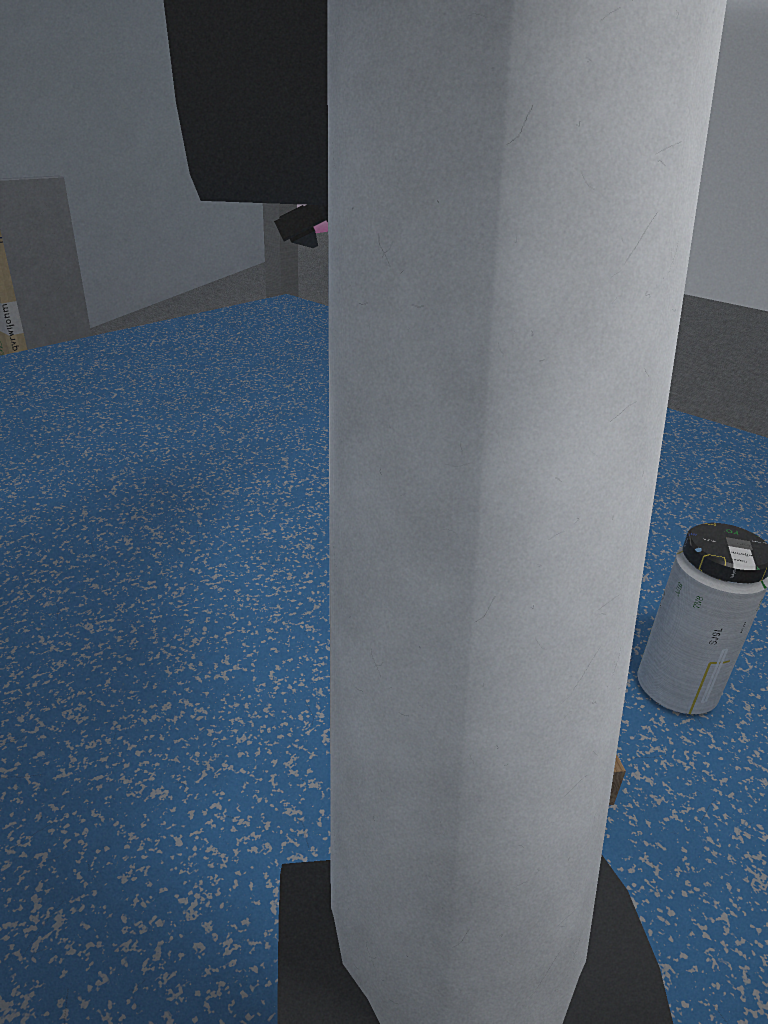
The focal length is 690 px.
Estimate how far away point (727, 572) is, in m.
0.462
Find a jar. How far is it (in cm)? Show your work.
Location: (704, 617)
Edges: (675, 711), (736, 526)
Apparent size = √((736 − 675)² + (711 − 526)²) = 195 px
True size ≈ 14.8 cm
Depth = focal length × true size / apparent size = 690 × 14.8 / 195 = 52.4 cm
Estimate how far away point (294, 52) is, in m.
0.169
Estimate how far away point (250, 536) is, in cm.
71.1
